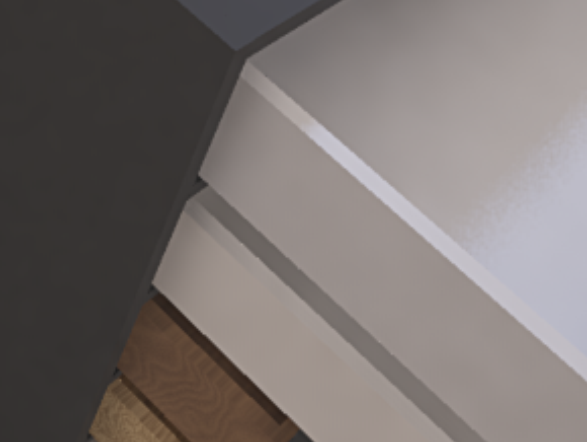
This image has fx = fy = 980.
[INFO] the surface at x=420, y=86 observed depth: 45.5 centimetres
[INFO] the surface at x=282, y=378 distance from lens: 42.1 centimetres
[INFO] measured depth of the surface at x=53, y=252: 45.5 centimetres
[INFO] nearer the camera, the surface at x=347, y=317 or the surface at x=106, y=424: The surface at x=347, y=317
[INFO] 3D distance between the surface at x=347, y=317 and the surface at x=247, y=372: 6.0 centimetres
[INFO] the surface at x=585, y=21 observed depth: 53.2 centimetres
